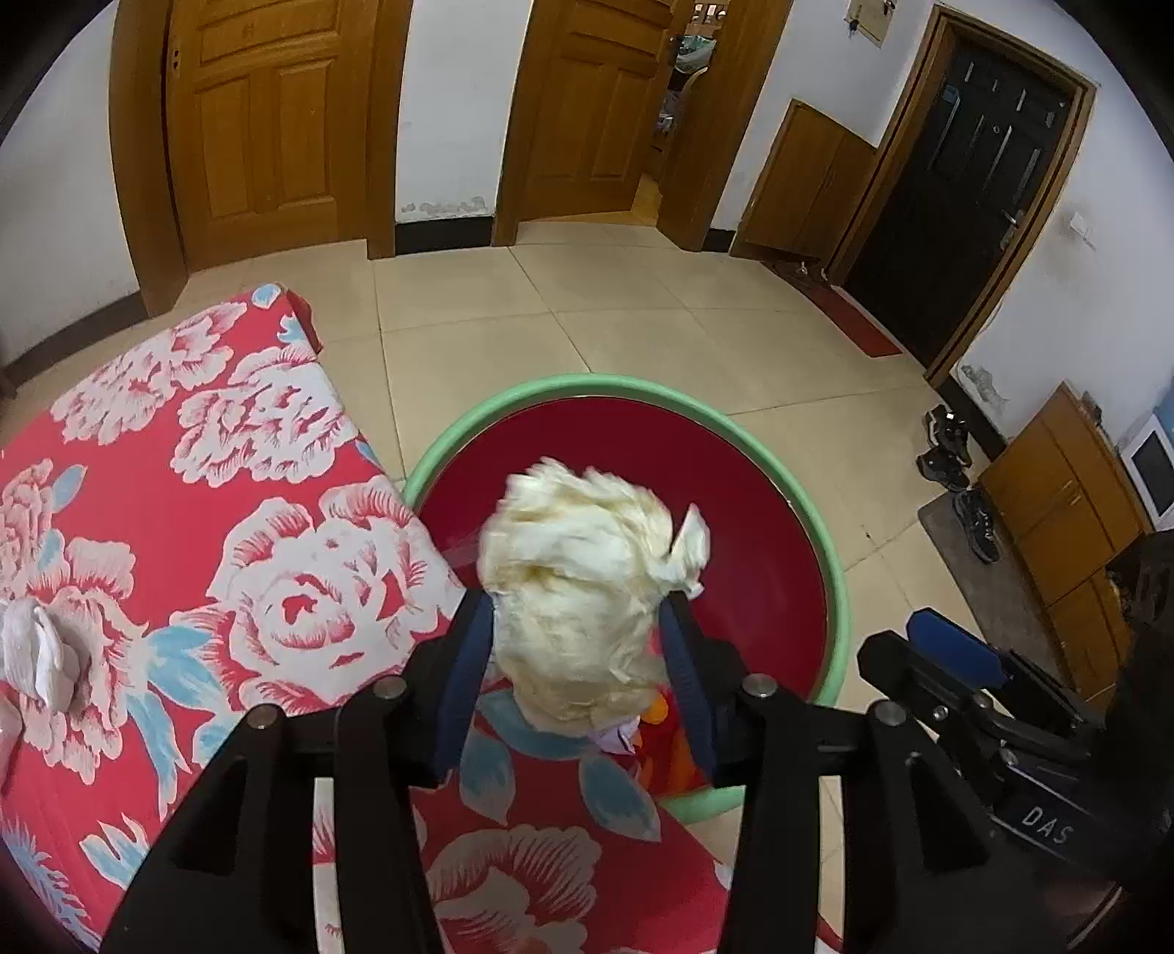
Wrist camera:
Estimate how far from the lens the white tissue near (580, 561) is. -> 11.1 cm
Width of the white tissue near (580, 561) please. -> 5.0 cm
